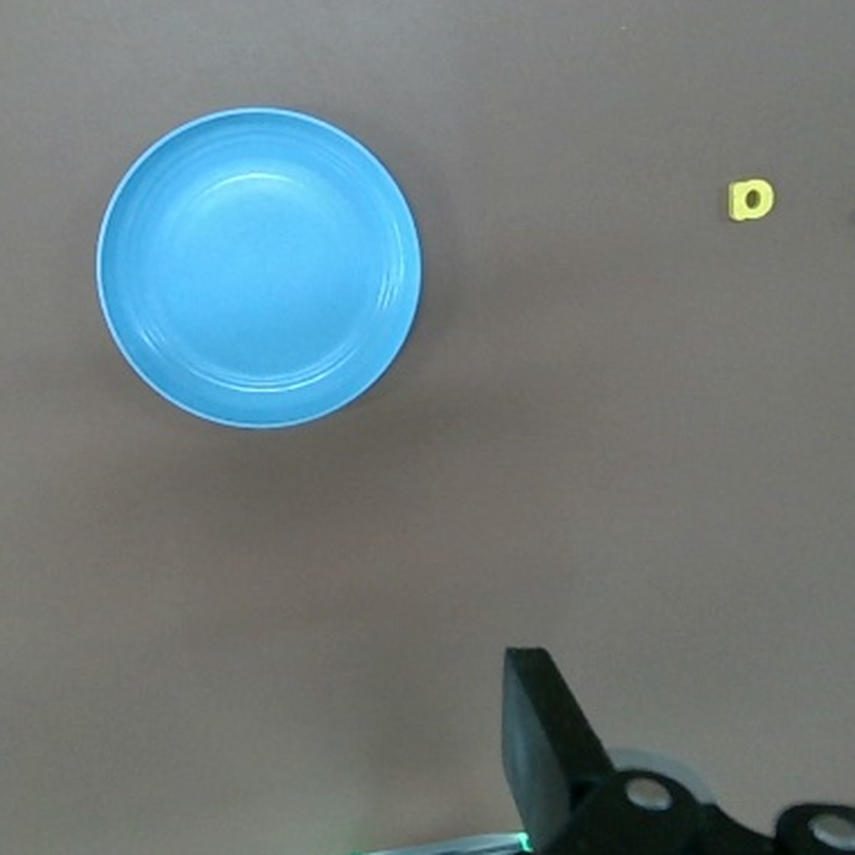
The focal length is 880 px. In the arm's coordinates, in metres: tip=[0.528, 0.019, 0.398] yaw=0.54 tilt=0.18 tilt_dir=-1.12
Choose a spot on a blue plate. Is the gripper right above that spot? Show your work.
Blue plate: at (259, 259)
Where the gripper would land: (296, 269)
Gap right in the image ≈ -0.023 m
Gap up in the image ≈ 0.007 m
Image right, in the arm's axes = (cos(yaw), sin(yaw)) = (cos(0.54), sin(0.54)) = (0.858, 0.514)
Image up, in the arm's axes = (-sin(yaw), cos(yaw)) = (-0.514, 0.858)
Move = gap right × image right + gap up × image up = -0.023 × (0.858, 0.514) + 0.007 × (-0.514, 0.858) = (-0.023, -0.006) m
Goal = tip + move = (0.528, 0.019) + (-0.023, -0.006) = (0.505, 0.013) m
Length of the move = √((-0.023)² + (-0.006)²) = 0.024 m
Lined up (within 0.02 m)? 0.024 ≥ 0.02, so no
